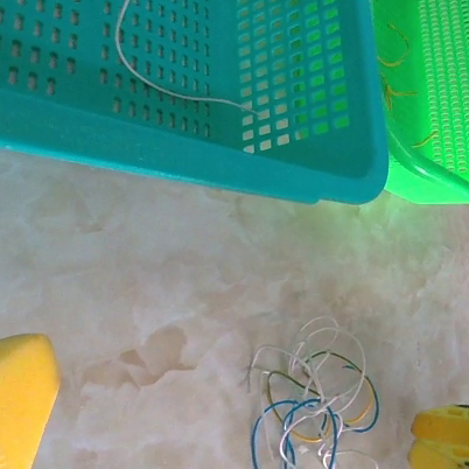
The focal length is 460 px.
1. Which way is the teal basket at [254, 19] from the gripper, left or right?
Left
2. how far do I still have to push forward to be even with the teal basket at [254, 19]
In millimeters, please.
271 mm
